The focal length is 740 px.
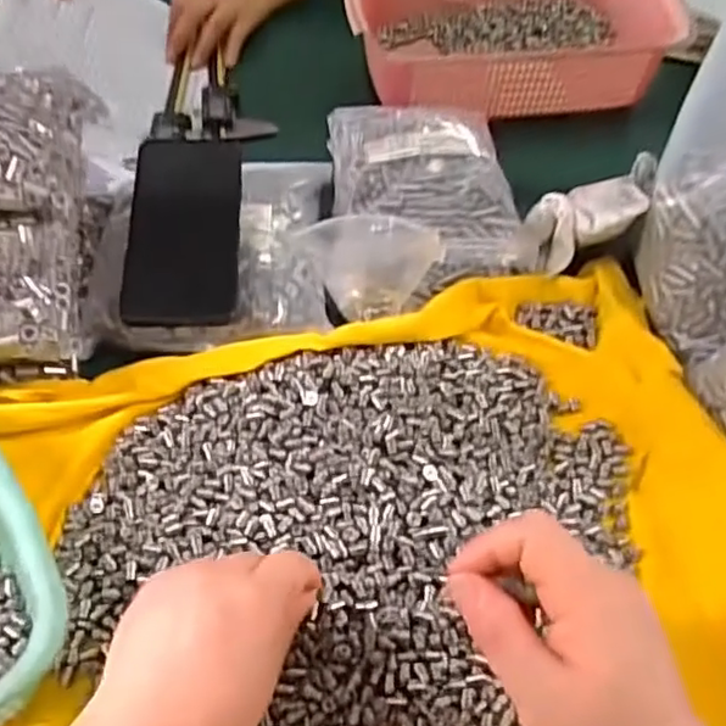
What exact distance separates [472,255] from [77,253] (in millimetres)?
292

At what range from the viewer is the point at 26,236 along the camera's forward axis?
0.445 meters

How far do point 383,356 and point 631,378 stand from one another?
159 millimetres

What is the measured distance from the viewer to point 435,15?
81.6 cm

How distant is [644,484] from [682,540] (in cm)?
4.3

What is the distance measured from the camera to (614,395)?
1.604 ft

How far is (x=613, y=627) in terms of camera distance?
0.260 m

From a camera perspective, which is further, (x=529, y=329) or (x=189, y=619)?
(x=529, y=329)

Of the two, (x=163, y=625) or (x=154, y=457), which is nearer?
(x=163, y=625)

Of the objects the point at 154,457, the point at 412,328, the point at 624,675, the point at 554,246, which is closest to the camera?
the point at 624,675

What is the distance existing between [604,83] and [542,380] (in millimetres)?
358

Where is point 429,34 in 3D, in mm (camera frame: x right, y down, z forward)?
(67, -342, 812)

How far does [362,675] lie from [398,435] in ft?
0.467

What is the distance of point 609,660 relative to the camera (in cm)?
25.7

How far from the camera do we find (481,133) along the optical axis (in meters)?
0.640

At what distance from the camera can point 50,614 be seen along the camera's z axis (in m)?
0.315

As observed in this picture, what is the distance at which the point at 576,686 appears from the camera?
10.25 inches

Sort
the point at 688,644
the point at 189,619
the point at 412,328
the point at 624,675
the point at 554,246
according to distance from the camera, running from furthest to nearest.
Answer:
the point at 554,246 > the point at 412,328 > the point at 688,644 > the point at 189,619 > the point at 624,675

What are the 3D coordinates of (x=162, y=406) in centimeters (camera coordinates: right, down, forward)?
(-13.2, 2.9, 47.4)

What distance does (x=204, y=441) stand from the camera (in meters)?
0.446

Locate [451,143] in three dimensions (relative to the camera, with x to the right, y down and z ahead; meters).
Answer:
(0.066, -0.166, 0.584)

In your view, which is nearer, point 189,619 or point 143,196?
point 189,619

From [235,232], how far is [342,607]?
0.273m
